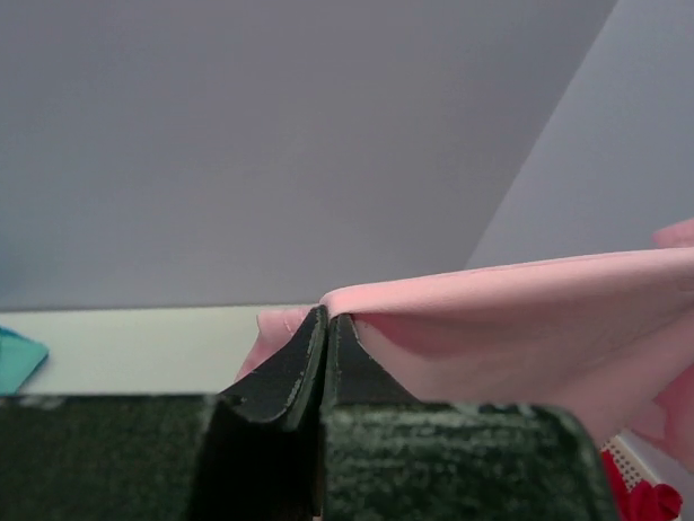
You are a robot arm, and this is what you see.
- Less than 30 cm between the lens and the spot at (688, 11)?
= no
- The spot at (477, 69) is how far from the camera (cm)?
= 79.4
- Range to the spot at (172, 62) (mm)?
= 590
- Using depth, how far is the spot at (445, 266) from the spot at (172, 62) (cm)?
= 78.4
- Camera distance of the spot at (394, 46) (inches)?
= 27.7
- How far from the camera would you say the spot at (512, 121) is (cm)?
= 90.8
